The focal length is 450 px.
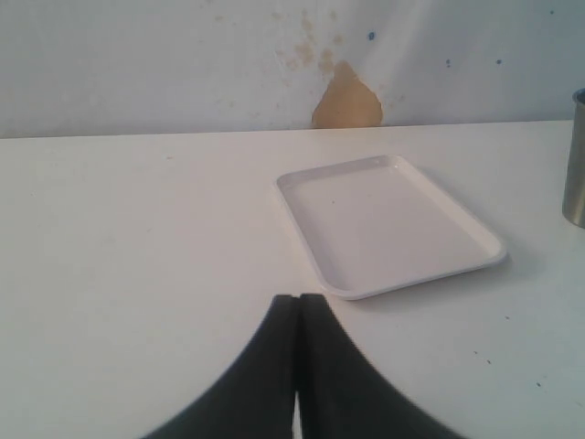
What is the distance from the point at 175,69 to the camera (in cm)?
69.3

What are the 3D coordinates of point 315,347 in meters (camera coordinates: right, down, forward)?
(0.005, 0.029, 0.088)

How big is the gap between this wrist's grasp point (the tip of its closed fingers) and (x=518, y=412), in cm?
25.3

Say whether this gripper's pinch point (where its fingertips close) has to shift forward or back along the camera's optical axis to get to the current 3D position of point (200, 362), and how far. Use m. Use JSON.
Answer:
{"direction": "forward", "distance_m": 0.225}

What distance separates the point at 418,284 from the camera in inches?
16.01

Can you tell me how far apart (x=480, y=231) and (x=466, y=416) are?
0.677ft

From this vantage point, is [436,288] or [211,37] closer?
[436,288]

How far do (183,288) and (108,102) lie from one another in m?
0.42

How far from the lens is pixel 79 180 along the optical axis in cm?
62.3

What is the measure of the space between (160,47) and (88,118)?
6.81 inches

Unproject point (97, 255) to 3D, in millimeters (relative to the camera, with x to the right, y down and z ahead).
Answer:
(-202, 59, 471)

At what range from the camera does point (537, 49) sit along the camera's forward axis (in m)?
0.68

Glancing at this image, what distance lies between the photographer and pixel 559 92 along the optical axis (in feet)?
2.34

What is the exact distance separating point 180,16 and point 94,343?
47.8 cm

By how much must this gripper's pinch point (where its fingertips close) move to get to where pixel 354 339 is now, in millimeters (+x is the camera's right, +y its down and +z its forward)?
(48, 79, 237)

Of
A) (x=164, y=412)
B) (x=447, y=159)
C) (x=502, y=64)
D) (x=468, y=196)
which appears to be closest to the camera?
(x=164, y=412)

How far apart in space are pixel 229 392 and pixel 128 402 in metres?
0.29

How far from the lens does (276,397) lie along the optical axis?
0.231 feet

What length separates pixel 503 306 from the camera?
37.8cm

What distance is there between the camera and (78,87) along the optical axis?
27.74 inches

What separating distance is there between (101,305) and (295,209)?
229mm

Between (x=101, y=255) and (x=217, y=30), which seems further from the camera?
(x=217, y=30)

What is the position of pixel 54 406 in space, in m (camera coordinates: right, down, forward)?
(-0.166, 0.145, 0.319)

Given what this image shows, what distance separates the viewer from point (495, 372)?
12.72 inches

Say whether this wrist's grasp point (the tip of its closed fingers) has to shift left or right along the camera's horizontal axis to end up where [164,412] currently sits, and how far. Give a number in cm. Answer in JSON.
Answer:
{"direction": "left", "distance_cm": 8.8}

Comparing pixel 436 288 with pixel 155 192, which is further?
pixel 155 192

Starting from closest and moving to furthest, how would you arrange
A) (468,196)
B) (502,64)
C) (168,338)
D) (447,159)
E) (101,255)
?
1. (168,338)
2. (101,255)
3. (468,196)
4. (447,159)
5. (502,64)
